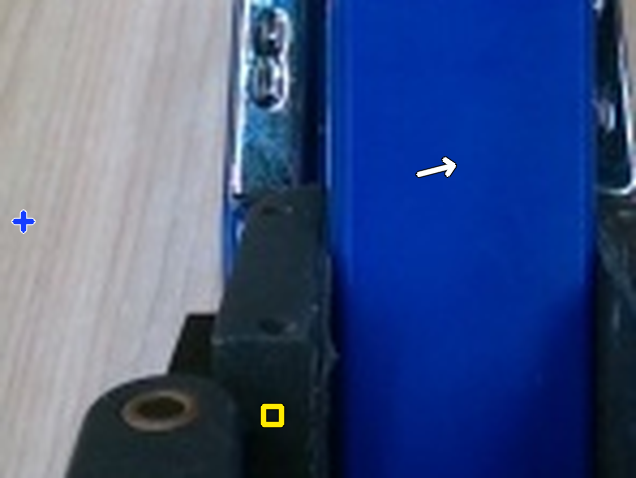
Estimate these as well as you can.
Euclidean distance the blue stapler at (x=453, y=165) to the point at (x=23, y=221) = 3.2 inches.
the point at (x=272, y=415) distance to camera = 2.9 inches.
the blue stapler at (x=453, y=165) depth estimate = 3.3 inches.
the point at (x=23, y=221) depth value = 5.6 inches.
